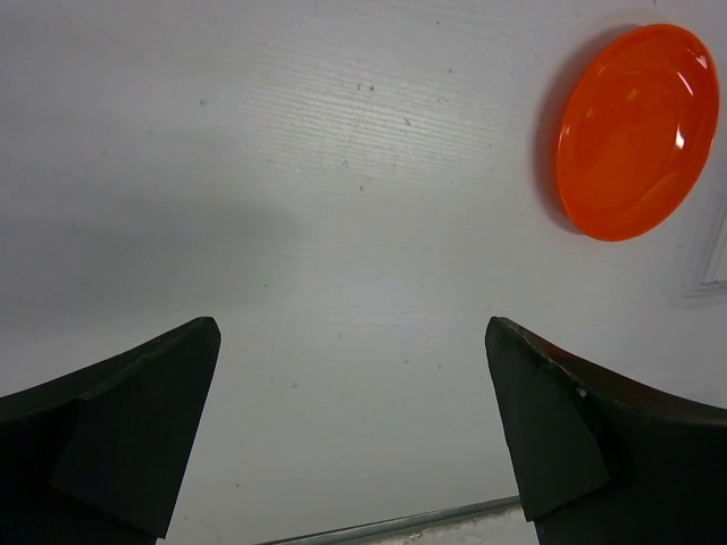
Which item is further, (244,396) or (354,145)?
(244,396)

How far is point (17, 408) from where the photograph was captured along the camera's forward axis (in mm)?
74

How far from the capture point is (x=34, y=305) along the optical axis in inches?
9.26

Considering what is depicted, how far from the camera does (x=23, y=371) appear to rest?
24.5cm

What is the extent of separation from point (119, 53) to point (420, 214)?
188mm

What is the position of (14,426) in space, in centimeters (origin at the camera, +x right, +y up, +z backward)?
(-5.2, -2.2, -6.5)

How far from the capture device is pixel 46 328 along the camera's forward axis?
9.49 inches

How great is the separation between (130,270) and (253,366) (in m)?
0.097

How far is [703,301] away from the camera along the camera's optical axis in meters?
0.438

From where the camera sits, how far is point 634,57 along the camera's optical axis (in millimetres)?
299

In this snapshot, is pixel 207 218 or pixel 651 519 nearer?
pixel 651 519

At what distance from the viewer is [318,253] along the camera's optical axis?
0.922 ft

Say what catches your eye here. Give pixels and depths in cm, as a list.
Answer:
- metal rail [398, 525]: 39.7 cm

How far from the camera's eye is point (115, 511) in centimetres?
9.0

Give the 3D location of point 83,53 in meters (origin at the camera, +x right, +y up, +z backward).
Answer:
(-0.133, 0.106, -0.206)

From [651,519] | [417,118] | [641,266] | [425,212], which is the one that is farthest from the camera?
[641,266]

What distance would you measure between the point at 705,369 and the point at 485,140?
1.310 ft

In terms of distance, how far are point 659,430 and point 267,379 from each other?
266 millimetres
